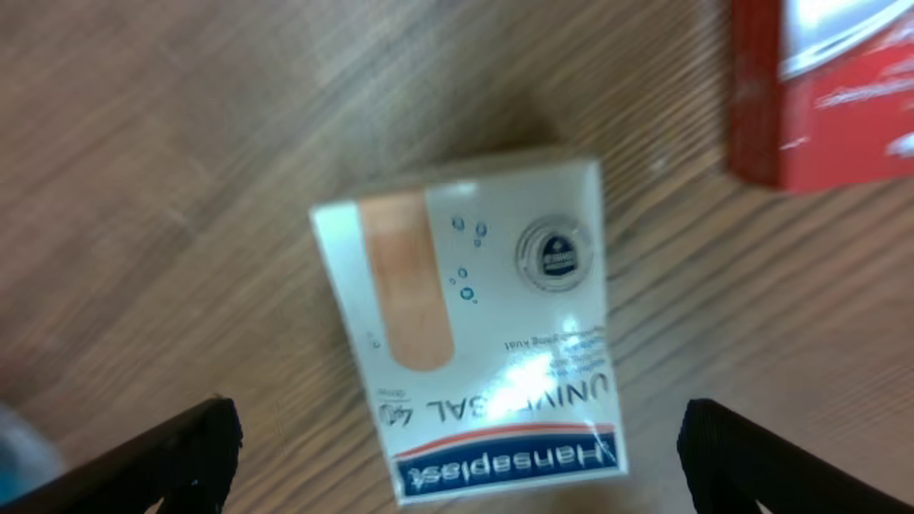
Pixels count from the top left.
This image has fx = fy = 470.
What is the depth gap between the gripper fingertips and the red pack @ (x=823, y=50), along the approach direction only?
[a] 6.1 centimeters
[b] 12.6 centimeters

a

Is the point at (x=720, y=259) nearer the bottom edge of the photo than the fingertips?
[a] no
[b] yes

a

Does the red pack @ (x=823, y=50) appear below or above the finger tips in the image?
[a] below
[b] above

b

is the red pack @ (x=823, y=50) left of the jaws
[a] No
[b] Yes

a

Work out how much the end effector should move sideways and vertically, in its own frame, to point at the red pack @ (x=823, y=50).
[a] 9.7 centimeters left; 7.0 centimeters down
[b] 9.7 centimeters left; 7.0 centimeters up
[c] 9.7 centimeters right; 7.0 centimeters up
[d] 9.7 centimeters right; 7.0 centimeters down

c

